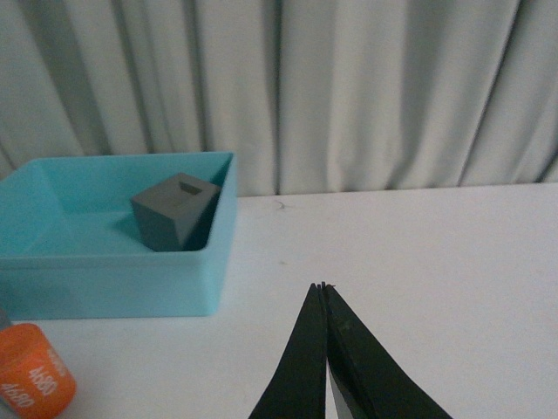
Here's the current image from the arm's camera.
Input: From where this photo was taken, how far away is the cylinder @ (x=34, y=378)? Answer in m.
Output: 0.280 m
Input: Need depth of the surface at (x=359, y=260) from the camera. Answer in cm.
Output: 47.5 cm
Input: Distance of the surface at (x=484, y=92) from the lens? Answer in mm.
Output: 504 mm
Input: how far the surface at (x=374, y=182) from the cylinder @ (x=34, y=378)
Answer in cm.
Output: 53.6 cm
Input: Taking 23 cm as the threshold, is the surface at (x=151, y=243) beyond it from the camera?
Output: yes
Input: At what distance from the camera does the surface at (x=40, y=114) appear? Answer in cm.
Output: 50.9 cm
